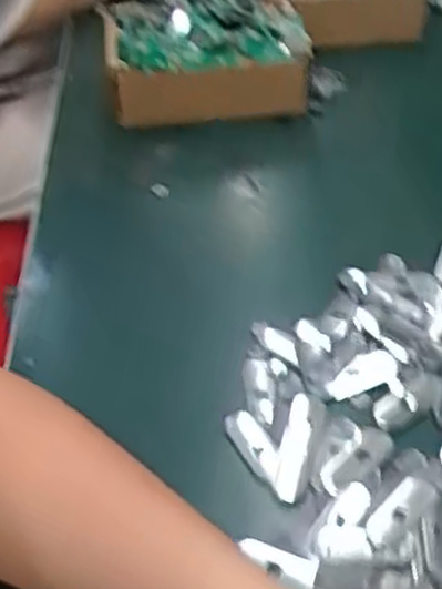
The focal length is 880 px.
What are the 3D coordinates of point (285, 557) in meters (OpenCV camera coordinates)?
(0.031, 0.126, 0.420)

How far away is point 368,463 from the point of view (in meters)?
0.458

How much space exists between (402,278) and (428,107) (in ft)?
0.797

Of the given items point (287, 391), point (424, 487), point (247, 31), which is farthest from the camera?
point (247, 31)

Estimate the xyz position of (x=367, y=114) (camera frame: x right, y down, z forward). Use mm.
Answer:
(127, -156, 765)

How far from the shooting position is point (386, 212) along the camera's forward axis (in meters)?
0.731

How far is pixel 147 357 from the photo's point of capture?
90.5 cm

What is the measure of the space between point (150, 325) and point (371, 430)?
1.464 feet

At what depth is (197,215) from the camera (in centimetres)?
81.9

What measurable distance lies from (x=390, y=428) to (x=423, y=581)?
0.320 feet

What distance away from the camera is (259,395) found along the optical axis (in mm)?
502

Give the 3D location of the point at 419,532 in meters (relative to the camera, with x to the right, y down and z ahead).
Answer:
(0.097, 0.117, 0.424)

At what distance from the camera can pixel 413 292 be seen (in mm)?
557

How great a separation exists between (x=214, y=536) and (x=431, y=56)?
567 millimetres

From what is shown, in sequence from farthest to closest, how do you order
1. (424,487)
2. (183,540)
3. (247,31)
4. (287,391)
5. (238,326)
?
(238,326)
(247,31)
(287,391)
(424,487)
(183,540)

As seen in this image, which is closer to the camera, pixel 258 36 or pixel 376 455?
pixel 376 455

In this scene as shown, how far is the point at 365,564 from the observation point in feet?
1.341

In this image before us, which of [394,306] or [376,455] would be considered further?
[394,306]

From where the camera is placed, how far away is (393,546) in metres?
0.423

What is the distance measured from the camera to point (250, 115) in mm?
746

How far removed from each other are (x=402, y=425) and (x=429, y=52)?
1.515 feet

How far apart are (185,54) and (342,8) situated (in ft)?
0.706

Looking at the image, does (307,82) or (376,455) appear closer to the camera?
(376,455)
